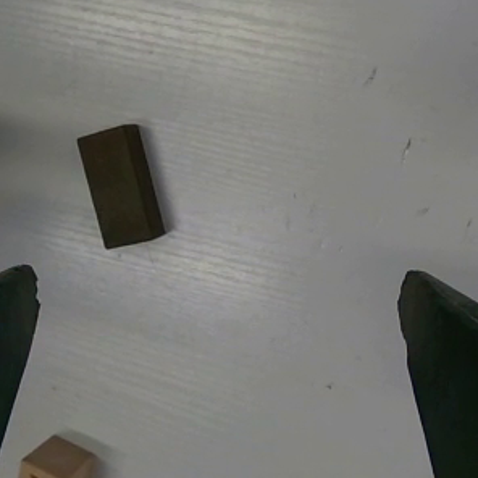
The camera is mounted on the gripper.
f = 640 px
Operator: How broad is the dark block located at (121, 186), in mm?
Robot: about 33 mm
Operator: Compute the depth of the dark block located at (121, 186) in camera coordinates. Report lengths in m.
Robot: about 0.32 m
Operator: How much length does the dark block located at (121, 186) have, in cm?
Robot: about 6 cm
